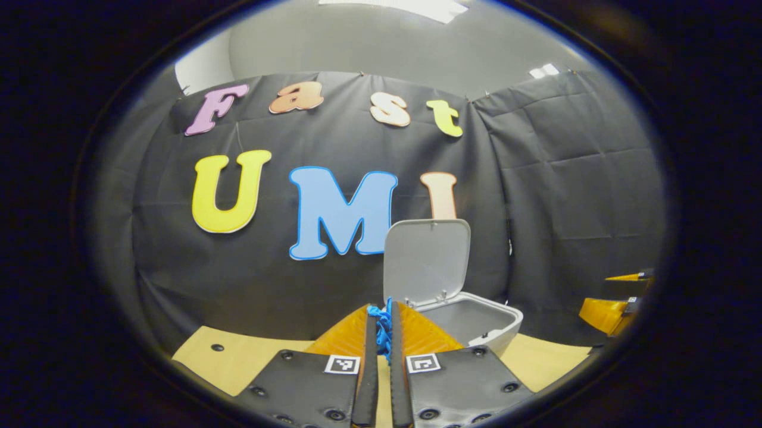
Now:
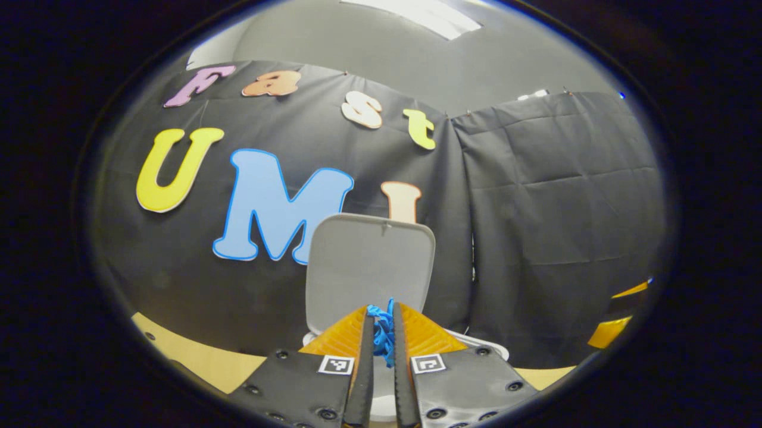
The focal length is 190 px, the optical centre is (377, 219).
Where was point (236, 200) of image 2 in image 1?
[303, 211]
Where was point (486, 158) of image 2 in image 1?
[511, 138]
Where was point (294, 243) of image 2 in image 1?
[356, 238]
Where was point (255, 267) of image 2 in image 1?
[327, 263]
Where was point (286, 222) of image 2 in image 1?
[347, 222]
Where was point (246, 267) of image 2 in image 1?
[319, 264]
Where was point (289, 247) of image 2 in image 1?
[352, 242]
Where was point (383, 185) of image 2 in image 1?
[422, 177]
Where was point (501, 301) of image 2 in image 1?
[535, 274]
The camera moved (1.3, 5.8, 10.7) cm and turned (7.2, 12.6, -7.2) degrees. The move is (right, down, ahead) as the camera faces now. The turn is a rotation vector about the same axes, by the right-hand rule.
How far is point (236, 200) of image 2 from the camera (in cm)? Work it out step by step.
Match in image 1: (303, 211)
Lens distortion: too large to triangulate
Depth ≈ 39.8 cm
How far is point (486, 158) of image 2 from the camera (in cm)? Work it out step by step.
Match in image 1: (511, 138)
Lens distortion: too large to triangulate
Depth ≈ 81.1 cm
